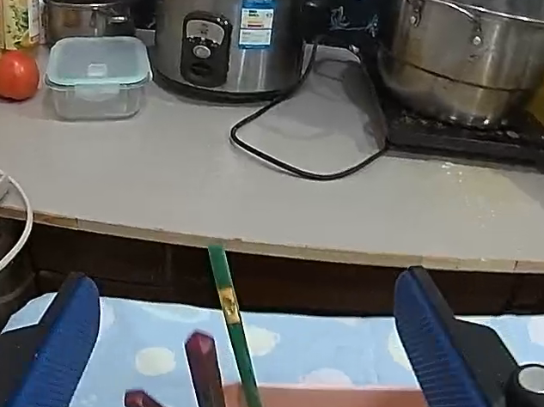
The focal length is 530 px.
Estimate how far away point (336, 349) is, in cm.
43.7
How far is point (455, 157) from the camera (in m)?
0.716
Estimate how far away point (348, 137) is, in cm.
73.7
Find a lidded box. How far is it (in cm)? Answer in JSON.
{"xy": [97, 77], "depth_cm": 68.7}
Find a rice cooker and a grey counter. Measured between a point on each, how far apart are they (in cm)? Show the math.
Rice cooker: at (235, 26), depth: about 72.8 cm
Grey counter: at (209, 180), depth: about 60.8 cm
Difference in the image plane: about 20.7 cm
Depth difference = 72.8 - 60.8 = 12.0 cm
Distance = sqrt(difference in the image plane^2 + depth difference^2) = sqrt(20.7^2 + 12.0^2) = 23.9 cm
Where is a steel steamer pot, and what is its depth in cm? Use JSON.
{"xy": [484, 17], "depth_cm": 60.7}
